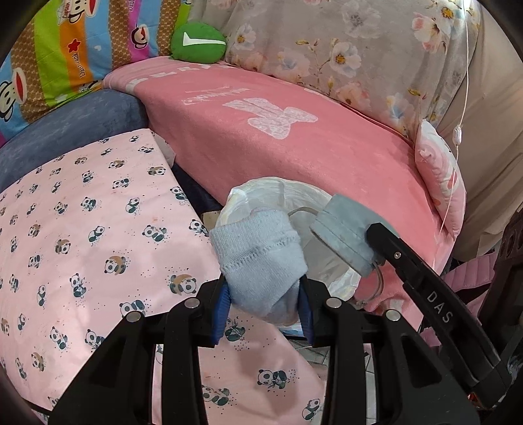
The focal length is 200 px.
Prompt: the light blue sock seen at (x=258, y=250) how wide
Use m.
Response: 0.040 m

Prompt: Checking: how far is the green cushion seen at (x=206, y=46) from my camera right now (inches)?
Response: 33.7 in

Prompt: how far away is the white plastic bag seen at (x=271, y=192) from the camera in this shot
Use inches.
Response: 15.2 in

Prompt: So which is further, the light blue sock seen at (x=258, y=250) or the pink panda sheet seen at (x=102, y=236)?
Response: the pink panda sheet

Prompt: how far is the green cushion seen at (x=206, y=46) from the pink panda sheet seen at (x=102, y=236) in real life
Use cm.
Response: 119.9 cm

